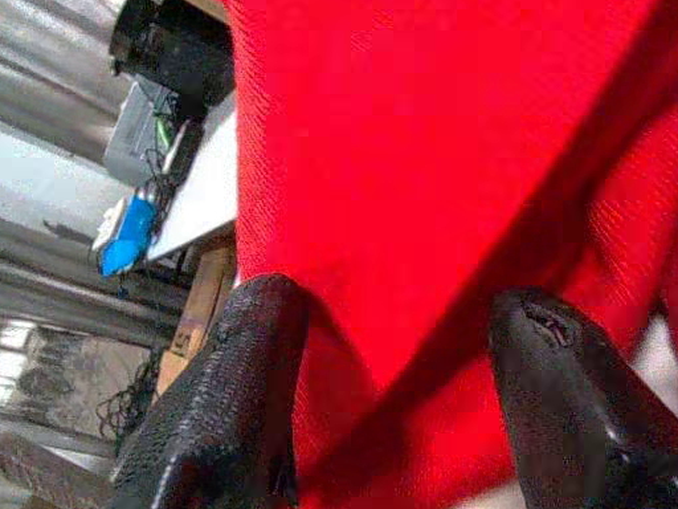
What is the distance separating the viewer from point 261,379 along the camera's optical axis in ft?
0.23

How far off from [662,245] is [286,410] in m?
0.07

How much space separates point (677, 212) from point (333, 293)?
6.4cm

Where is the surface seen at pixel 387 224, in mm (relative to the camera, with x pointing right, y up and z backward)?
(9, 6, -101)

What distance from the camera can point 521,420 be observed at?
0.08m

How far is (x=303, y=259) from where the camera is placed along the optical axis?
10.5 centimetres

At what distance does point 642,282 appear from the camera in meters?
0.10

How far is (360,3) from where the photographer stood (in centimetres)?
9.8

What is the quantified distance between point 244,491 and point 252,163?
6.5 cm

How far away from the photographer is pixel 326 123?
101 millimetres

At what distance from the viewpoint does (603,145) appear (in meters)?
0.09

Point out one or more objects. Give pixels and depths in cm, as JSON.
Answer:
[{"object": "red cloth", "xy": [457, 145], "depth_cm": 9.4}]

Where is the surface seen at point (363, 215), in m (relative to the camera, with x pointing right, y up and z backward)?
(0.005, 0.007, -0.102)

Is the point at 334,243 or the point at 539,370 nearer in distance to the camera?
the point at 539,370

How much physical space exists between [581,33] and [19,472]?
4.170 feet

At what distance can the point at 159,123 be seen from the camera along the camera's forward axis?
1228mm

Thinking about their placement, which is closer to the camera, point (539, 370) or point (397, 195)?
point (539, 370)
